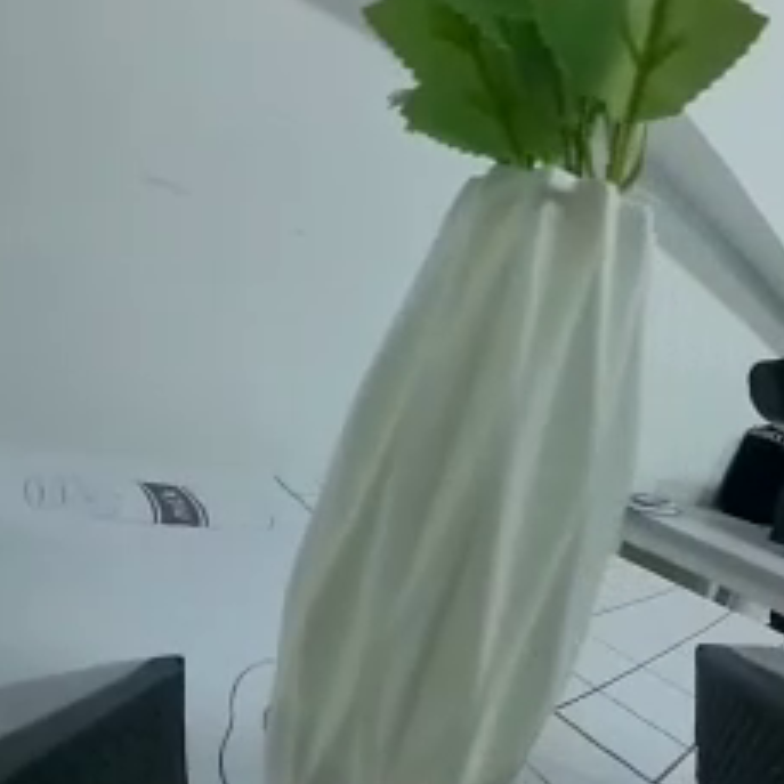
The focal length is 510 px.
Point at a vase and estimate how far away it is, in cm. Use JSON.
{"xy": [463, 532], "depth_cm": 9.6}
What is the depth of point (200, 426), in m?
0.593
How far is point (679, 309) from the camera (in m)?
1.171
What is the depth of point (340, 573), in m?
0.102
